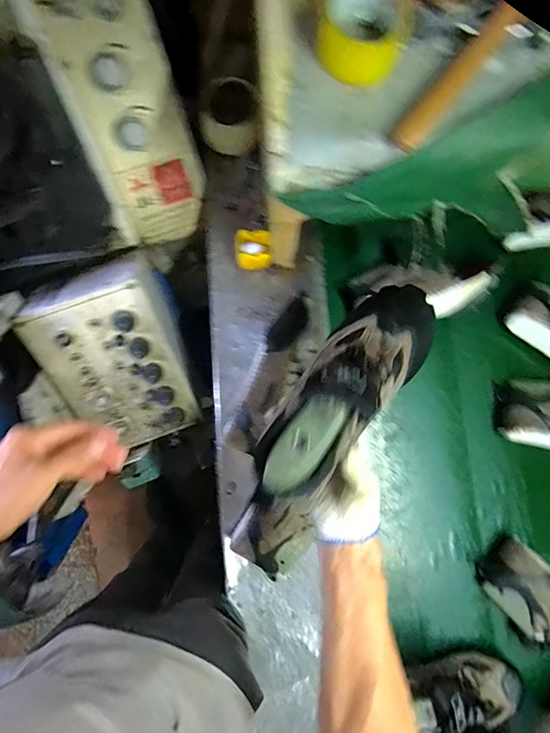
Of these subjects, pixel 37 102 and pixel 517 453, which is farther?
pixel 517 453

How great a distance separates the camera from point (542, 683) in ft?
2.39

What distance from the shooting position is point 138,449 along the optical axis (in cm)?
84.1

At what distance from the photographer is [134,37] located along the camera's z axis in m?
0.65

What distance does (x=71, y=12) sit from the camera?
608 mm

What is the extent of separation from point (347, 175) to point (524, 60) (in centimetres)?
24.7

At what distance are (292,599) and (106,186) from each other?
860mm

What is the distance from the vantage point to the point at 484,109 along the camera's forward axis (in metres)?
0.42

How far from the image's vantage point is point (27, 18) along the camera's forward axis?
58.8 cm

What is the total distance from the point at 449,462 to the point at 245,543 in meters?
0.42

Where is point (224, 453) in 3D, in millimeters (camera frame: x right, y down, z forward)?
(-95, 158, 714)

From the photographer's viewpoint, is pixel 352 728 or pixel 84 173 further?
pixel 84 173

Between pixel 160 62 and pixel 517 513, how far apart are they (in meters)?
1.08

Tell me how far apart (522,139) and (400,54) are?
0.567ft

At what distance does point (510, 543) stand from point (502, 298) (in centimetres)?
50.4

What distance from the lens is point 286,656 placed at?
2.238ft

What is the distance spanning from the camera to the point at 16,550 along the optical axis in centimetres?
46.5

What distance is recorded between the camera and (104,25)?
633mm

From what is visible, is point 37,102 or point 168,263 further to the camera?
point 168,263

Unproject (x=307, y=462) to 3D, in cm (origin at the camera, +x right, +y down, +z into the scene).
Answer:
(3.0, 9.0, 37.0)

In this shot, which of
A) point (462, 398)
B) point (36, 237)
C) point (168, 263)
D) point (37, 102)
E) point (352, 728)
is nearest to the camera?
point (352, 728)

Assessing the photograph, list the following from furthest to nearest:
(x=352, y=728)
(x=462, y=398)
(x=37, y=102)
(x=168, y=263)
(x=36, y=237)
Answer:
(x=168, y=263) > (x=462, y=398) > (x=36, y=237) > (x=37, y=102) > (x=352, y=728)

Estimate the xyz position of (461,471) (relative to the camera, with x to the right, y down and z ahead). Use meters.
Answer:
(0.362, 0.203, 0.766)
